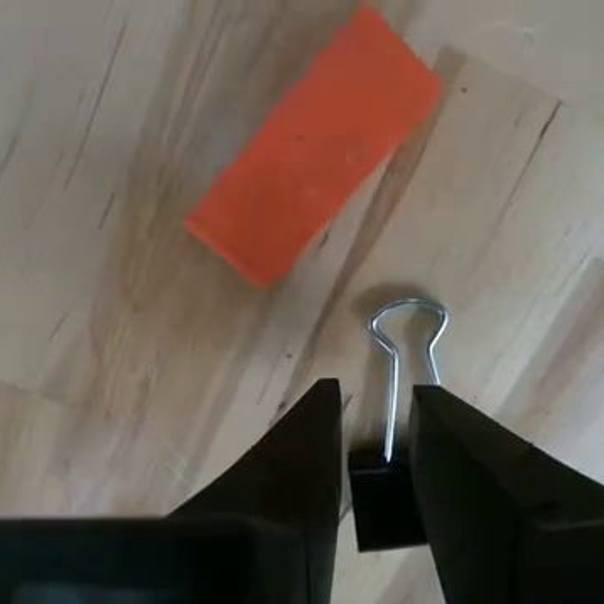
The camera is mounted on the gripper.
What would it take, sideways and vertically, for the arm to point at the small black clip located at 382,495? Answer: 0.1 cm to the right, 2.3 cm down
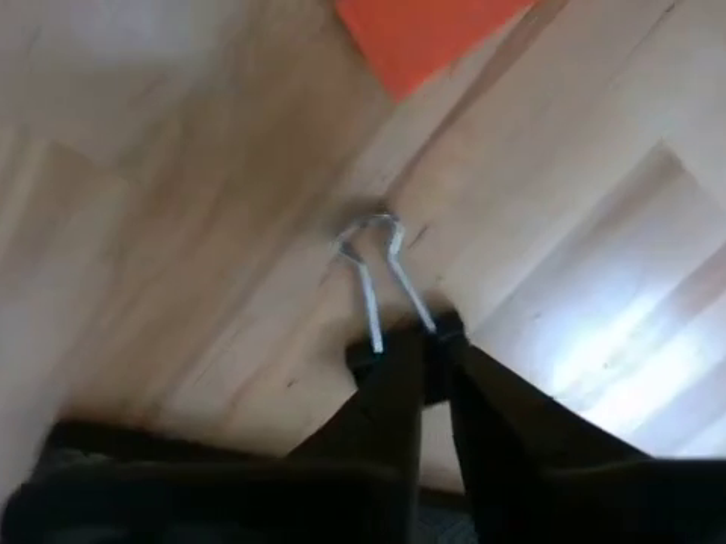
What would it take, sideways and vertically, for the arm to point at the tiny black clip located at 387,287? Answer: 1.2 cm to the left, 1.2 cm up
